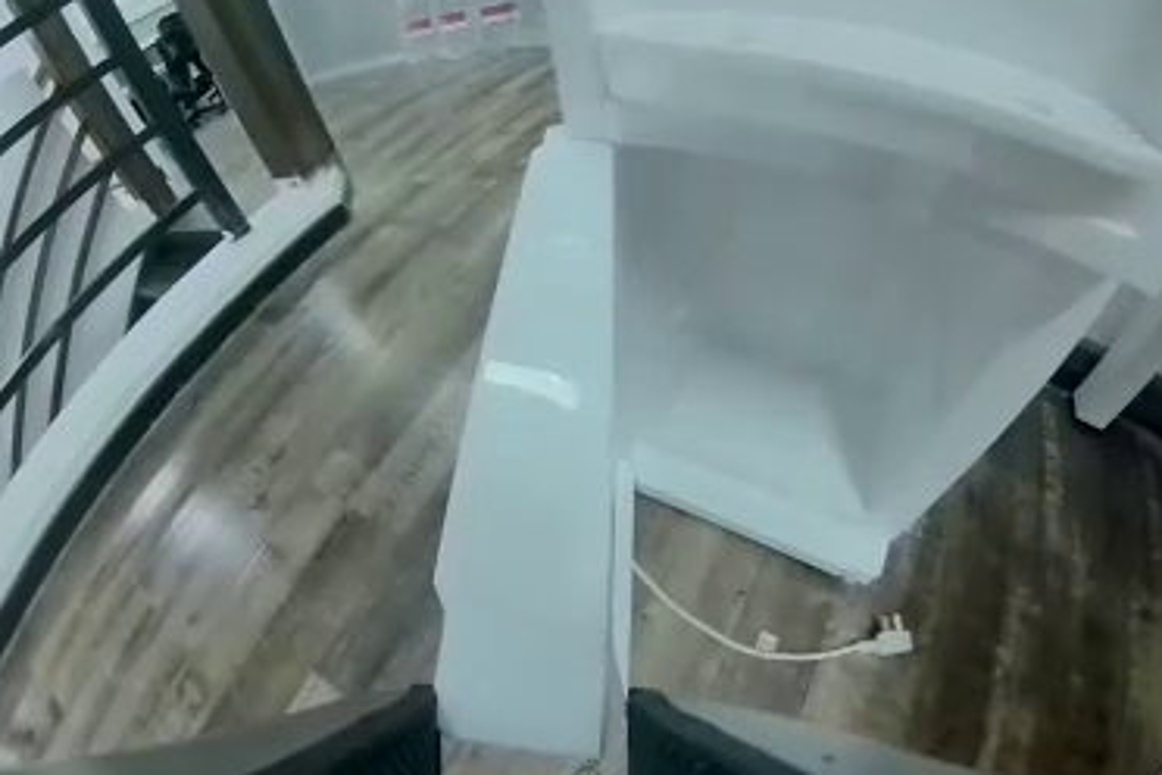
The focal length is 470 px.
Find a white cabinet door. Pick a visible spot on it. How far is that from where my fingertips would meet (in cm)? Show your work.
Where the fingertips would meet: pixel (508, 679), depth: about 10.7 cm
White cabinet door: pixel (538, 442), depth: about 12.6 cm
Forward = object depth - fingertip depth = 12.6 - 10.7 = 1.9 cm
Right of the fingertips: about 0.7 cm
Down from the fingertips: about -5.7 cm
Total distance = sqrt(forward^2 + right^2 + down^2) = sqrt(1.9^2 + 0.7^2 + (-5.7)^2) = 6.0 cm
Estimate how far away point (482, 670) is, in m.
0.101
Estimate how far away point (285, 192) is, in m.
1.125
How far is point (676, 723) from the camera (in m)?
0.078
